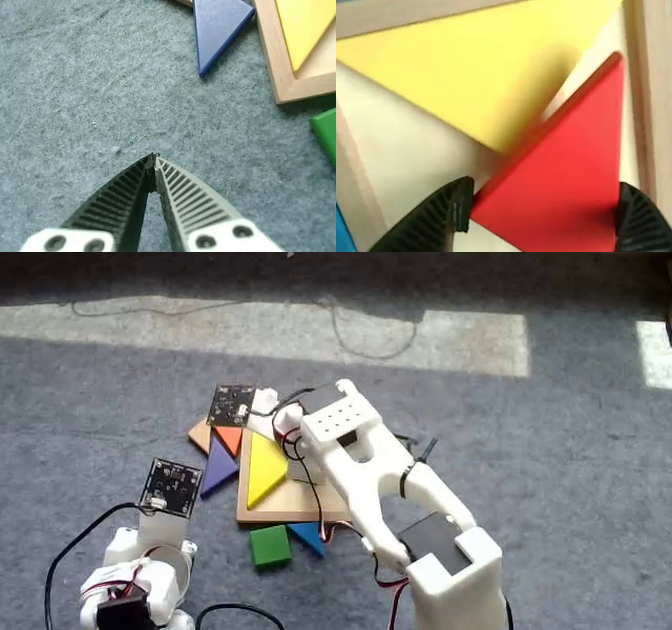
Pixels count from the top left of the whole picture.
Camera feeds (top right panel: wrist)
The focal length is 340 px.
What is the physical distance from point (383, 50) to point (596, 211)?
0.270ft

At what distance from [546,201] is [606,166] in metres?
0.02

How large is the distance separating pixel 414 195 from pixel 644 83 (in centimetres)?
9.3

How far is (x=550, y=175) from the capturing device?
0.329 feet

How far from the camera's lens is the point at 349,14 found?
0.10 m

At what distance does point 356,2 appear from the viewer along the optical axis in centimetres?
10.0

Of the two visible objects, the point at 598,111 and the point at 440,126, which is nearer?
the point at 598,111

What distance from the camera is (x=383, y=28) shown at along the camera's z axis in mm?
103

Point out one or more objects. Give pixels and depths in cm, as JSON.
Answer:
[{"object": "square wooden tray", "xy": [658, 77], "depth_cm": 12.0}, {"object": "red triangle", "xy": [567, 184], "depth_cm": 10.2}, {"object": "large yellow triangle", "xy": [481, 77], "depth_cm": 11.3}]

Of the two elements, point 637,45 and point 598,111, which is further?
point 637,45

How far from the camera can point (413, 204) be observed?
0.430 ft

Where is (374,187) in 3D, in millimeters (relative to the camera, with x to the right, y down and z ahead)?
(-47, 22, 125)

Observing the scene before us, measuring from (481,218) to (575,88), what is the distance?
0.181ft

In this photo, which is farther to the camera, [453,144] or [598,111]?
[453,144]

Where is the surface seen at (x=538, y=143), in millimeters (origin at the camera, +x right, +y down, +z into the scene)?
(10, 5, 95)

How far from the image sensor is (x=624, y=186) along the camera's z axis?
11.0cm

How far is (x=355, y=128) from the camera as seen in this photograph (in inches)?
4.73

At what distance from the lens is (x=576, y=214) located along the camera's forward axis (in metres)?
0.11
